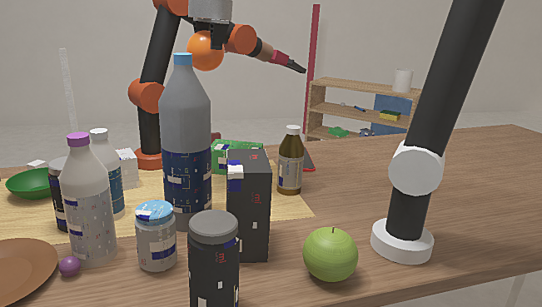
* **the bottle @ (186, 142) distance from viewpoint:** 0.608 metres.
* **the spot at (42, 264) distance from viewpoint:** 0.548 metres.
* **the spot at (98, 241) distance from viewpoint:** 0.555 metres.
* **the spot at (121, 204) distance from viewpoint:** 0.696 metres.
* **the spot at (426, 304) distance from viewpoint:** 1.593 metres.
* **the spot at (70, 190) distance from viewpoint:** 0.515 metres.
